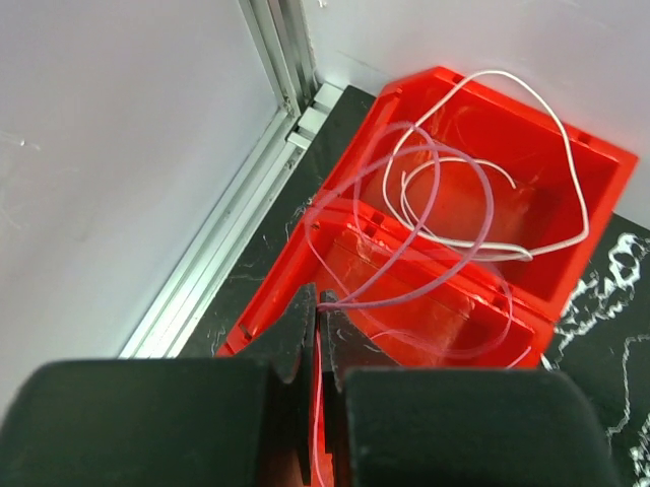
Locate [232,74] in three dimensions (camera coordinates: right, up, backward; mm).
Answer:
(-73, 134, -305)

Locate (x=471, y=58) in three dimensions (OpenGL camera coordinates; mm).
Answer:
(92, 120, -250)

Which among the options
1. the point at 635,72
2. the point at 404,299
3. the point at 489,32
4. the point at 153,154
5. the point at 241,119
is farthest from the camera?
the point at 241,119

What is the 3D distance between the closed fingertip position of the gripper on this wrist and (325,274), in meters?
0.174

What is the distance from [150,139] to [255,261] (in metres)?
0.126

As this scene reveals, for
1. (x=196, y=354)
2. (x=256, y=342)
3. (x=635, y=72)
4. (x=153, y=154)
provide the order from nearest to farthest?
(x=256, y=342), (x=635, y=72), (x=153, y=154), (x=196, y=354)

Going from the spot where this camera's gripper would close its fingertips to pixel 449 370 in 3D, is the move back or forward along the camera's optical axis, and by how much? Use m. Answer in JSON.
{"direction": "back", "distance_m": 0.115}

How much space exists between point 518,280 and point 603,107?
0.379 ft

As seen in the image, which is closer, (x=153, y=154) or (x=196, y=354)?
(x=153, y=154)

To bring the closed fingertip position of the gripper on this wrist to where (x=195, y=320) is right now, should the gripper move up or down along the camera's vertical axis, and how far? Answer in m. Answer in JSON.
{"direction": "down", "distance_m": 0.044}

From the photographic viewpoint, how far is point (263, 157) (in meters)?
0.384

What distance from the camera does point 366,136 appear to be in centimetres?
30.8

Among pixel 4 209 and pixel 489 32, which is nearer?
pixel 4 209

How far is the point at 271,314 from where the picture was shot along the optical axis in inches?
11.33

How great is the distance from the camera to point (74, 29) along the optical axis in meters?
0.185

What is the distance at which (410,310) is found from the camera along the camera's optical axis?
1.020 feet

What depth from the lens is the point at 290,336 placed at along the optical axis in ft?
0.312

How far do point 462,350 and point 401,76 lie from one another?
21.6 centimetres

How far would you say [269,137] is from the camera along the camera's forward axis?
0.387m

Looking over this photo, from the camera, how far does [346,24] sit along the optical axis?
0.286m

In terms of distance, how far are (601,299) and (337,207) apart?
0.219 meters

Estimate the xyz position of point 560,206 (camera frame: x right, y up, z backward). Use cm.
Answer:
(17.6, 3.1, -29.6)

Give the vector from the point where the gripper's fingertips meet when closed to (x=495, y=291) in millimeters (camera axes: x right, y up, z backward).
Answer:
(103, -7, -87)

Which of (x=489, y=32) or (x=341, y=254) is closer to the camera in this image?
(x=489, y=32)

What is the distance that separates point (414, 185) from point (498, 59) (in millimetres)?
115

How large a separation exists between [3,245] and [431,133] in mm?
297

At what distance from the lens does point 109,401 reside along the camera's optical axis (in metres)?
0.032
